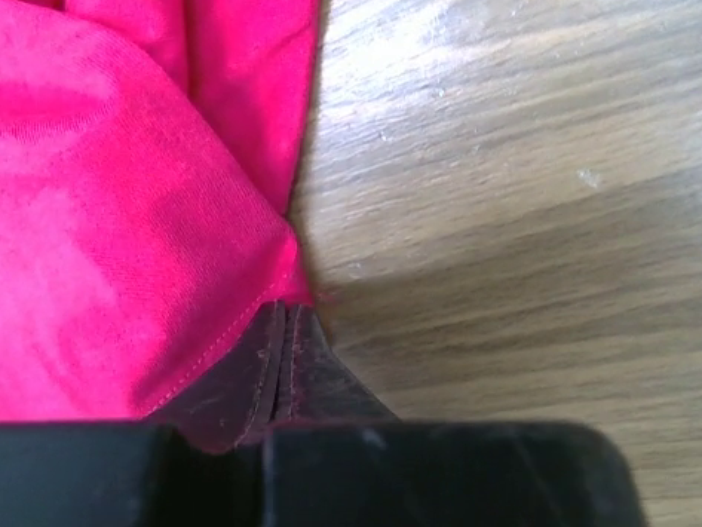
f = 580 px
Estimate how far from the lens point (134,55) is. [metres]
0.119

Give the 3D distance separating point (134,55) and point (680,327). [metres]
0.132

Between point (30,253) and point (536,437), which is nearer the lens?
point (536,437)

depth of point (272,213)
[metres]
0.140

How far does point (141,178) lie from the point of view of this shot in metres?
0.123

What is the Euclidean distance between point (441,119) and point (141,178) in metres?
0.068

